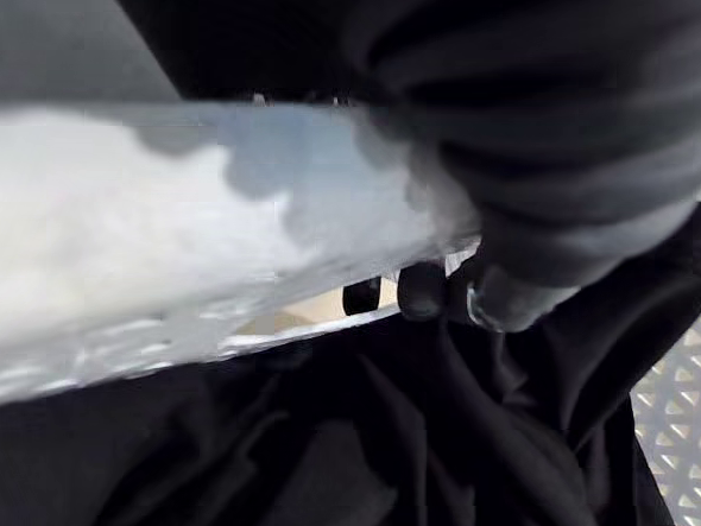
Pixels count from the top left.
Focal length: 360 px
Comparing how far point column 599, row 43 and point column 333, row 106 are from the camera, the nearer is point column 599, row 43.
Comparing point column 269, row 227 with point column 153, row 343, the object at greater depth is point column 153, row 343.
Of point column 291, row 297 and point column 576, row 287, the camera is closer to point column 576, row 287.
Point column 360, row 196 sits 6.9 centimeters from the camera.
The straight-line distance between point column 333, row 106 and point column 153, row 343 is 6.8 centimeters.
